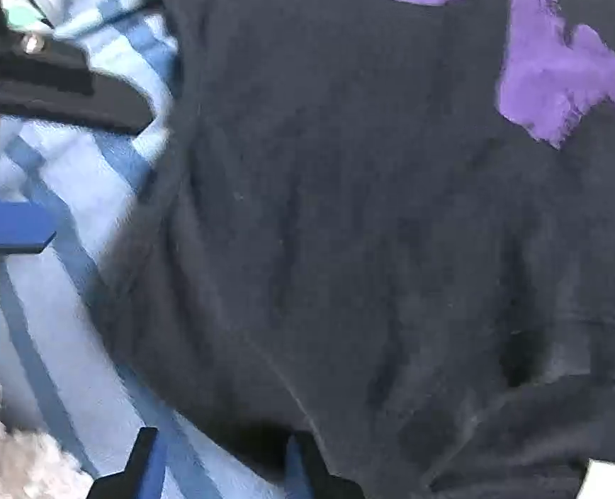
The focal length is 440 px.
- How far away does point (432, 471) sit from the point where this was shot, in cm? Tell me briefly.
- Measured from the camera, point (432, 471) is 13 cm away.
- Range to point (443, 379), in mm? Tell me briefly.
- The depth of point (443, 379) is 141 mm.
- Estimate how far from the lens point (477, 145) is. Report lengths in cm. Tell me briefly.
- The distance from the camera to point (477, 145) is 17 cm.
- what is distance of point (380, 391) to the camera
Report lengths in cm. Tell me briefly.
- Relative to the camera, point (380, 391) sits at a depth of 14 cm.
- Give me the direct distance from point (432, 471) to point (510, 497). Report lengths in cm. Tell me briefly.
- The distance of point (432, 471) from point (510, 497) is about 4 cm.
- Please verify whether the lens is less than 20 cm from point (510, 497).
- Yes
